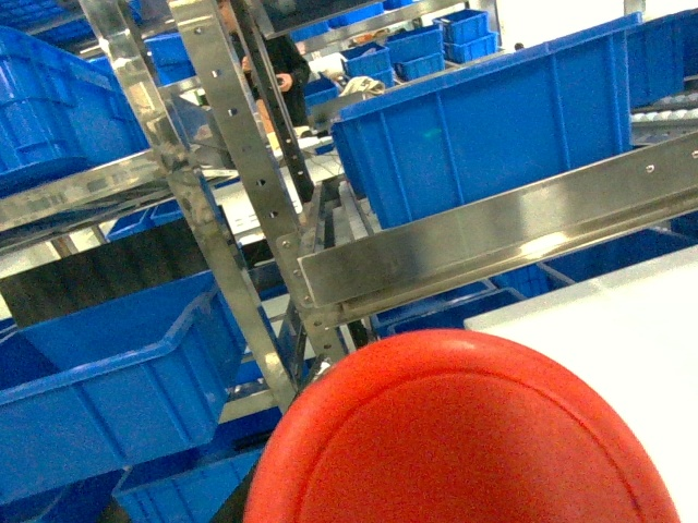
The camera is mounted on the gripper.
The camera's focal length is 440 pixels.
distance from camera to the red button @ x=470, y=436 ... 3.3 in.
pixel x=498, y=156 or pixel x=456, y=371 in front ... Pixel x=456, y=371.
camera depth of pixel x=41, y=471 ... 23.2 in.
